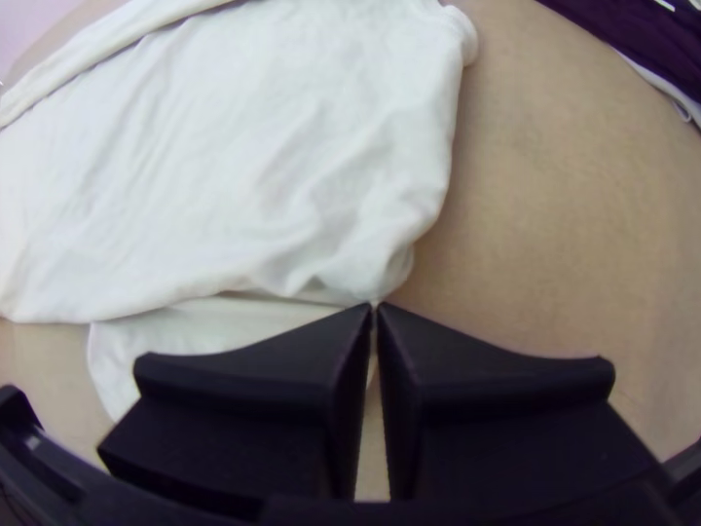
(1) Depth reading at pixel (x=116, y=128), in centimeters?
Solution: 18.7cm
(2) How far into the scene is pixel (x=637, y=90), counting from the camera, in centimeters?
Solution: 13.7cm
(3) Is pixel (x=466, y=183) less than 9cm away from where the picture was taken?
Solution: No
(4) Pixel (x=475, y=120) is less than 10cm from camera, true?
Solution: No
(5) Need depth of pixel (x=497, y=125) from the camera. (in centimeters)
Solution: 14.9cm
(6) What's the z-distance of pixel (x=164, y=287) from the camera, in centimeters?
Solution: 14.8cm
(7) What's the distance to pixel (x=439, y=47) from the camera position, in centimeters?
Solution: 14.5cm
